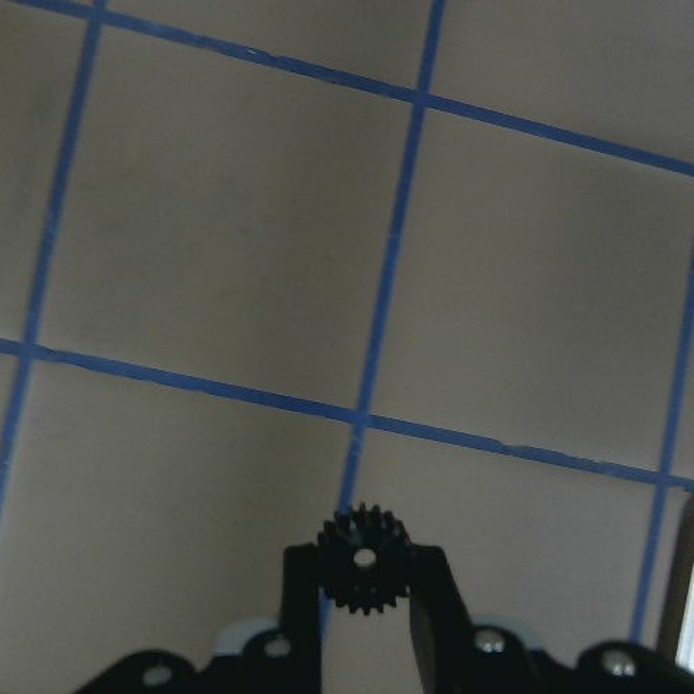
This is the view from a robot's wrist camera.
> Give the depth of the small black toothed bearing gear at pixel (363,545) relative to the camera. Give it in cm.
about 14.9 cm
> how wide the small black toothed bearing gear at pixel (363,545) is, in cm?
about 2.0 cm
